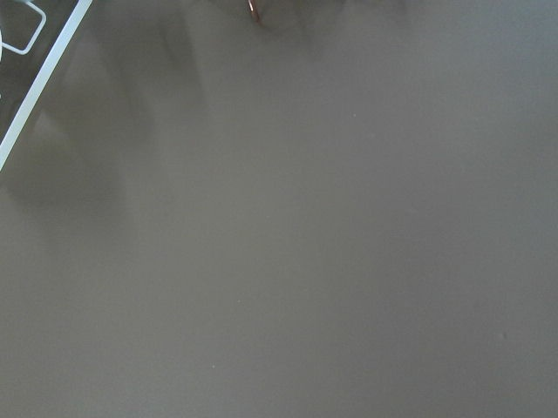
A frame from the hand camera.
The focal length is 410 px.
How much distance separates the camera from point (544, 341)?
366mm.
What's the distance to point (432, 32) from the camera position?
385mm.
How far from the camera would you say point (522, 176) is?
375mm.
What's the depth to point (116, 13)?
402mm.
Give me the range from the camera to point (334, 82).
388mm.
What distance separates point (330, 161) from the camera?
385mm.
